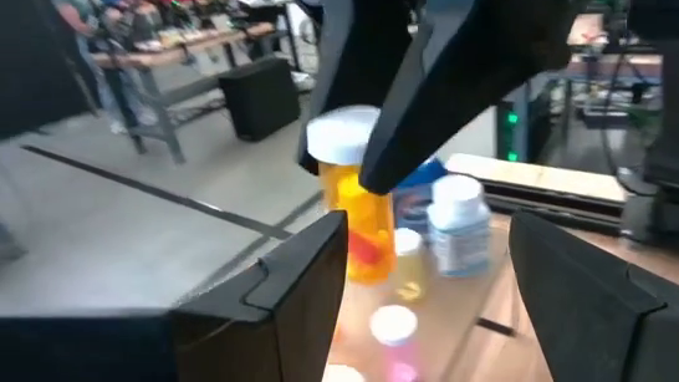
**Question:** Give your best guess for how wide the white cap at (393, 320) is.
[A] 17 mm [B] 29 mm
**Answer:** [B]

**Question:** What's the real length of the white bottle at (460, 214), longest dimension?
[A] 50 mm [B] 92 mm [C] 168 mm
**Answer:** [B]

**Question:** What does the white bottle at (460, 214) measure across?
[A] 32 mm [B] 84 mm [C] 52 mm
**Answer:** [C]

**Question:** how far away is the white cap at (393, 320) from the camera in this shot
[A] 402 mm [B] 258 mm
**Answer:** [B]

**Question:** The orange medicine bottle at (338, 131) — depth?
[A] 65 mm [B] 130 mm [C] 260 mm
**Answer:** [B]

